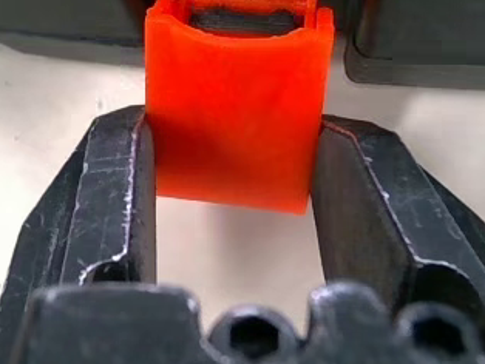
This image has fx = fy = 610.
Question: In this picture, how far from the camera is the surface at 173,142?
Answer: 9.6cm, roughly.

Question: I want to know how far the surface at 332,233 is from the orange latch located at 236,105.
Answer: My estimate is 2.3cm.

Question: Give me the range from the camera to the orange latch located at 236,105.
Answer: It's roughly 9.1cm from the lens.

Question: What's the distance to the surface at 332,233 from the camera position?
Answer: Roughly 9.0cm.

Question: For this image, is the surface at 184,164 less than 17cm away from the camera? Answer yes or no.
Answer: Yes.

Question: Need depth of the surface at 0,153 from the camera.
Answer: Roughly 13.3cm.

